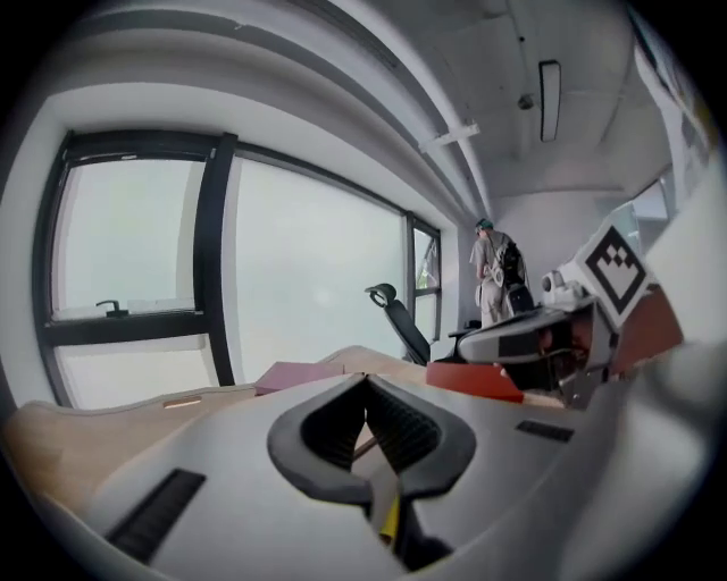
Query: Where along the depth axis is point column 347, row 269, counting from the camera? No need to be exact.
Result: 1.25 m
Query: Camera-to-point column 450, row 177 range? No need to be exact.
Result: 1.37 m
Query: Is point column 364, row 309 nearer than 1 m to the camera or not? (yes/no)
Result: No
Query: Tell which is farther away: point column 245, row 389 or point column 212, row 261.
Result: Point column 212, row 261
Query: Kindly provide the distance between point column 450, row 177 and point column 277, row 384. No need to be exact.
Result: 1.97 m
